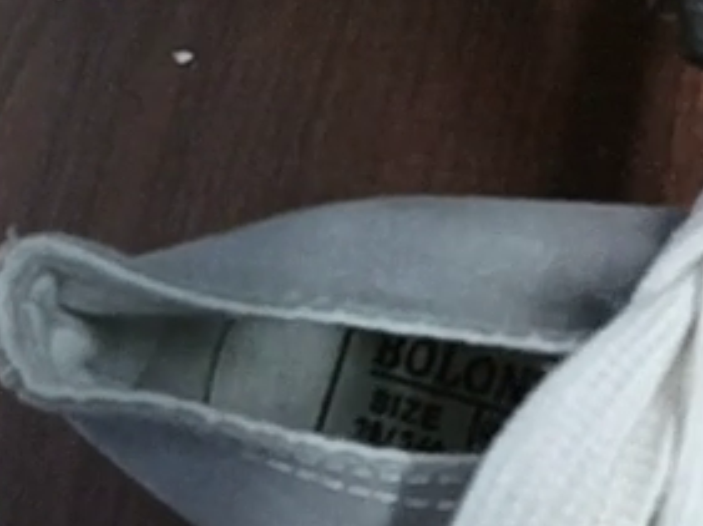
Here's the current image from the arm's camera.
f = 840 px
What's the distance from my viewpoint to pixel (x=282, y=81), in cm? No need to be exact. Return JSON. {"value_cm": 18}
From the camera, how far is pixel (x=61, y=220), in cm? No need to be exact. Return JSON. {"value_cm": 19}
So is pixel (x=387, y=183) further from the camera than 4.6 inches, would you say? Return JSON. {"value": true}
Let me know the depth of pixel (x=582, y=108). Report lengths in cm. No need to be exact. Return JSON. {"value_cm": 15}
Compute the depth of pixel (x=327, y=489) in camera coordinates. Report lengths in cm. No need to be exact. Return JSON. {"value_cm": 9}
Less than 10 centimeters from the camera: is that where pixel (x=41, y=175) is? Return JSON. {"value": false}
